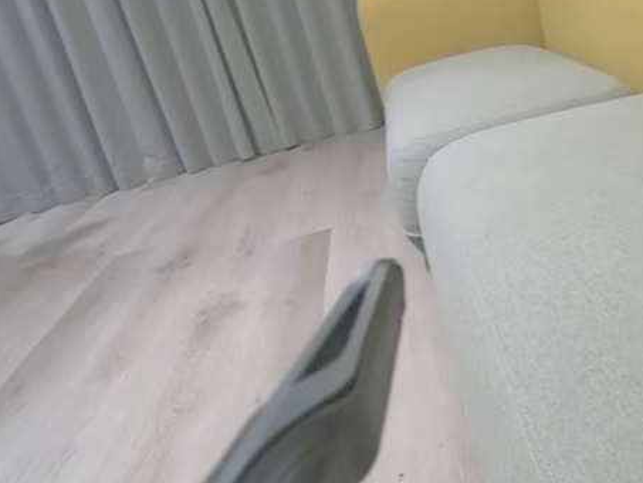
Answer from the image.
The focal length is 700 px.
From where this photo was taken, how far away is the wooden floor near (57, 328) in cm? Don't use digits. two hundred six centimetres
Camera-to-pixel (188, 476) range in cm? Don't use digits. one hundred twenty-three centimetres
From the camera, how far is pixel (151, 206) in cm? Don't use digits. three hundred six centimetres
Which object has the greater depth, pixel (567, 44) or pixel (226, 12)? pixel (226, 12)
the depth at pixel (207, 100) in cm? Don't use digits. three hundred forty-three centimetres
